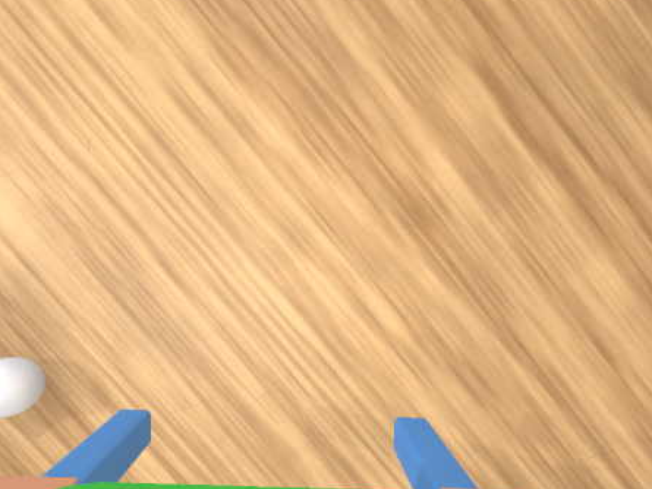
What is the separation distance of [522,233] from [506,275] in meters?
0.021

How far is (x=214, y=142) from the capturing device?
6.36 inches

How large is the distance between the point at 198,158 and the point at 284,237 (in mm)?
56

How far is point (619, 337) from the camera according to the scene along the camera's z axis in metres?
0.167

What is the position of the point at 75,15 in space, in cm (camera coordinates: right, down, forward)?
(-11.7, -10.4, 16.0)

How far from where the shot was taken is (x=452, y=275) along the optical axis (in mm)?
165

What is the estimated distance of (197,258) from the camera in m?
0.161

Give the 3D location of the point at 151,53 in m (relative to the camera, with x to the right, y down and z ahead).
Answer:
(-0.082, -0.087, 0.161)

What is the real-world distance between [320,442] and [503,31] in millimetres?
212

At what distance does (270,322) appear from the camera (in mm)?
162

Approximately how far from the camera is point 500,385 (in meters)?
0.165

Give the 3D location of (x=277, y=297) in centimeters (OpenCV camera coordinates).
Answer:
(-2.5, 2.8, 16.2)

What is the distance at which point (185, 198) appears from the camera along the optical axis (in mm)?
161

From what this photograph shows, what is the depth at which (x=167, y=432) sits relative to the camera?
0.523ft

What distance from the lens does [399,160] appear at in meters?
0.164
